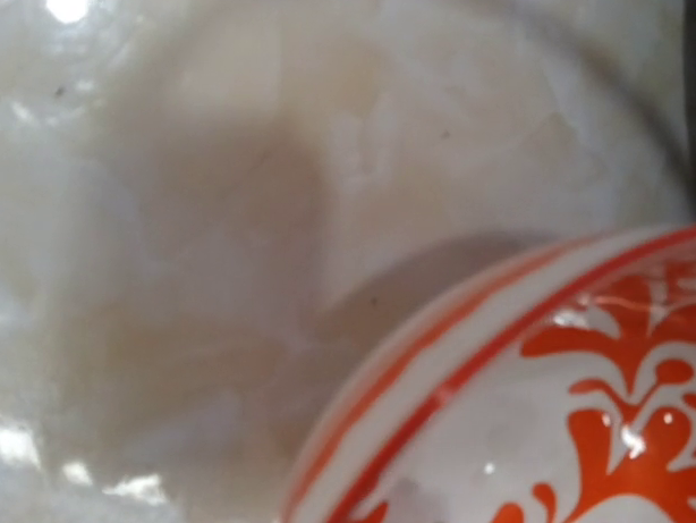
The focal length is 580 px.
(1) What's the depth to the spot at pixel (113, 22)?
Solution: 3.4 inches.
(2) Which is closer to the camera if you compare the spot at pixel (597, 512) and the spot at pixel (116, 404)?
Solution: The spot at pixel (116, 404).
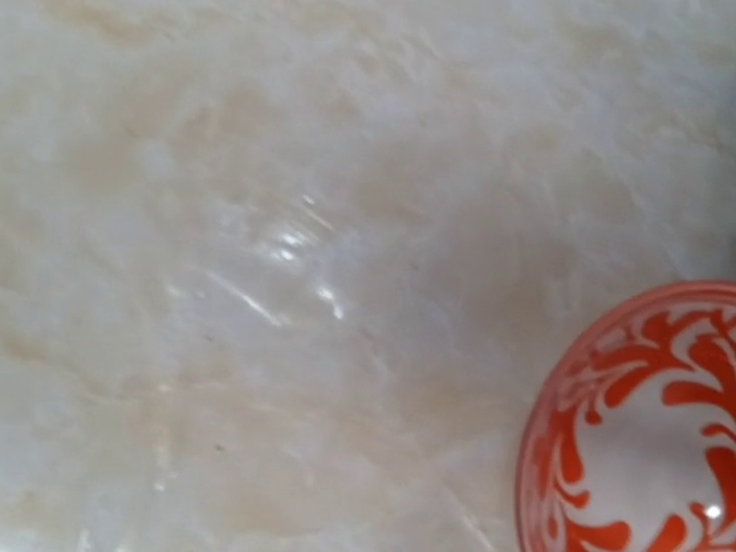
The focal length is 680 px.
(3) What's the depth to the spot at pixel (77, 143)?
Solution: 9.5 inches.
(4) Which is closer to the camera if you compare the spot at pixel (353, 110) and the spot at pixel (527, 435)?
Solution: The spot at pixel (527, 435).
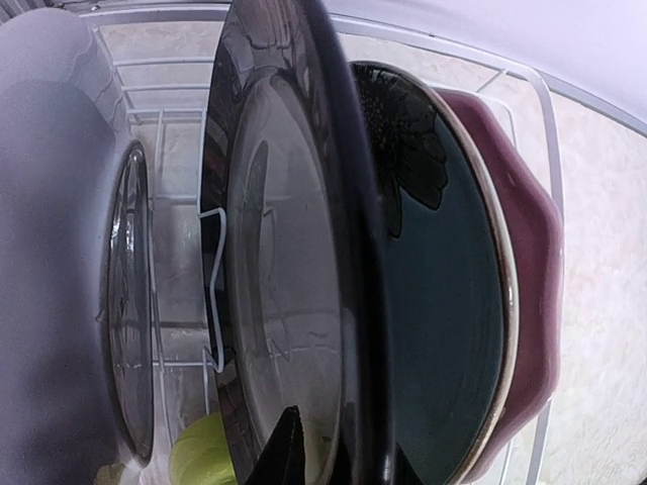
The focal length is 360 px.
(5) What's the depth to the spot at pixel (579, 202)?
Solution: 13.7 inches.
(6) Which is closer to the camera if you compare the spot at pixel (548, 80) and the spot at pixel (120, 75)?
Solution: The spot at pixel (120, 75).
